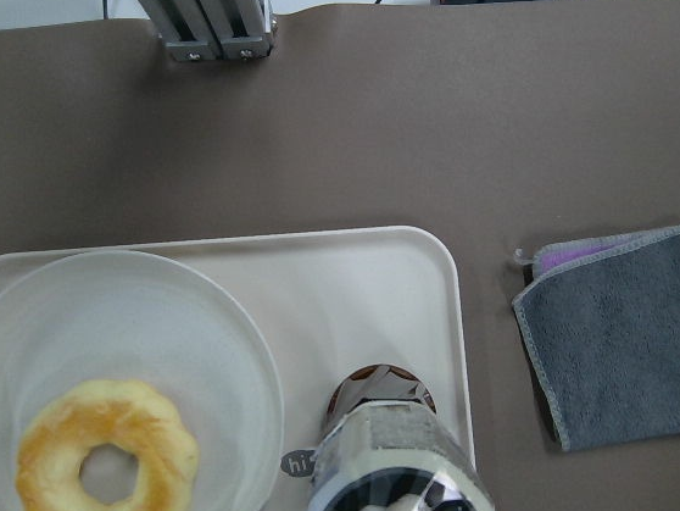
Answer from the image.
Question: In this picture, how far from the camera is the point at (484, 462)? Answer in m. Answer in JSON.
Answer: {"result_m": 0.348}

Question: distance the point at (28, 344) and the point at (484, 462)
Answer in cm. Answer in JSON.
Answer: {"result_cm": 29.0}

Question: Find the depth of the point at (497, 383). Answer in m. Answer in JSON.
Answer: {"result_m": 0.352}

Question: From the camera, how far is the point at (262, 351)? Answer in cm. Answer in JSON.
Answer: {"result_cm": 33.6}

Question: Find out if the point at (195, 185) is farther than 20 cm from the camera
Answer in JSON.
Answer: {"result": true}

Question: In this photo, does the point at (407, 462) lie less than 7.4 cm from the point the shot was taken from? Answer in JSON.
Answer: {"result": false}

